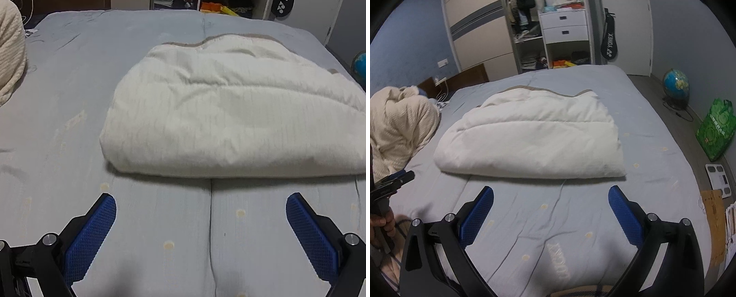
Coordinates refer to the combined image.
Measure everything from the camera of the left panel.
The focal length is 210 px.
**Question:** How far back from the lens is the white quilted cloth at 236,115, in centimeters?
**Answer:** Depth: 25.7 cm.

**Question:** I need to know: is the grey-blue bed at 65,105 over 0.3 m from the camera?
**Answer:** Yes

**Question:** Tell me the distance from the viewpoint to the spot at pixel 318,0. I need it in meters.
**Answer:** It's about 1.411 m away.

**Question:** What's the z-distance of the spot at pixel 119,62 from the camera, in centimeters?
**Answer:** 45.2 cm or so.

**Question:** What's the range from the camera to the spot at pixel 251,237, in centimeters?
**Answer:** Roughly 23.3 cm.

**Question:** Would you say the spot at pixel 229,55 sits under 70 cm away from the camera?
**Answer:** Yes

